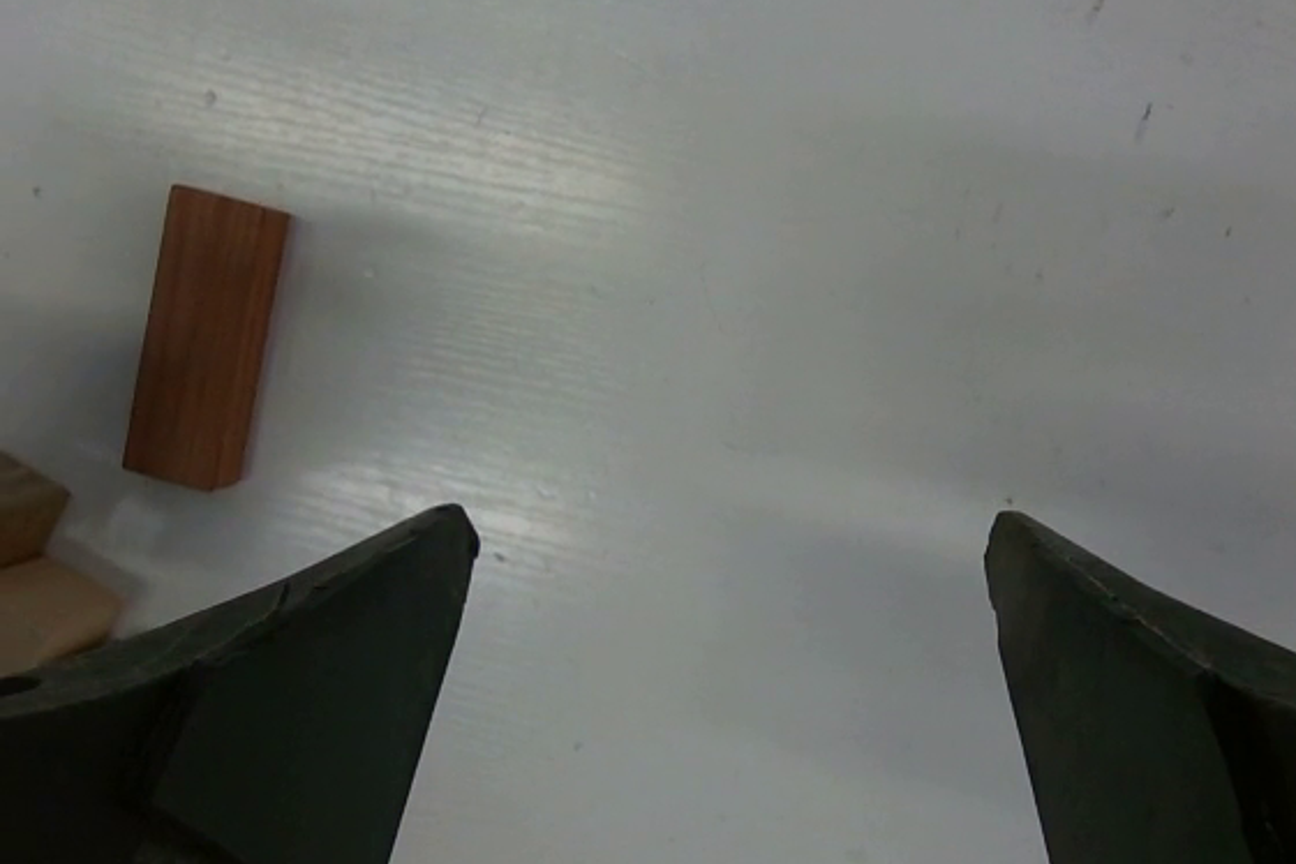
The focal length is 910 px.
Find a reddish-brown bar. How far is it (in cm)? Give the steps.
Pixel: (222, 246)
Endpoints: (178, 485), (232, 198)
Apparent size = √((232 − 178)² + (485 − 198)²) = 292 px
True size ≈ 8.9 cm
Depth = focal length × true size / apparent size = 910 × 8.9 / 292 = 27.7 cm
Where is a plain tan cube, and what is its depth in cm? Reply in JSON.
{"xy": [58, 611], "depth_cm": 28.3}
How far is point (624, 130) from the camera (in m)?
0.28
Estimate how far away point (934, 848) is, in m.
0.30
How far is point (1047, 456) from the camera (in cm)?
28.5
